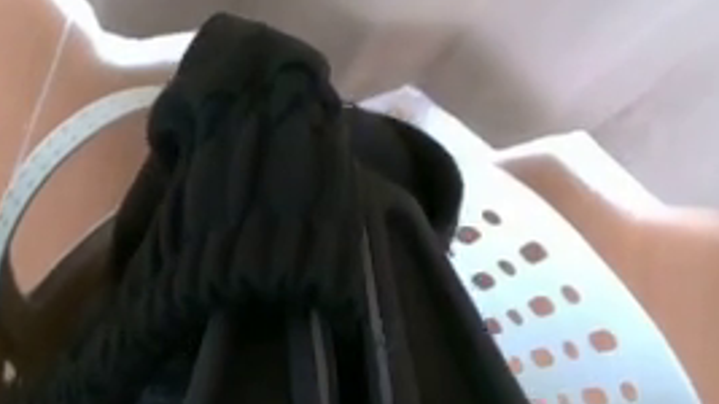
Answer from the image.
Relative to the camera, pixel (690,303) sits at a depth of 93.3 centimeters.
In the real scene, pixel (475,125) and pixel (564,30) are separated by 19.1 centimeters, point to point.
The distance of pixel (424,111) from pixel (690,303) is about 33.9 centimeters.
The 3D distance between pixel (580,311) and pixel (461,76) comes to 29.3 centimeters.
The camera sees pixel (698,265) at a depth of 94.8 centimeters.
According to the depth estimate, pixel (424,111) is 88.3 centimeters from the camera.
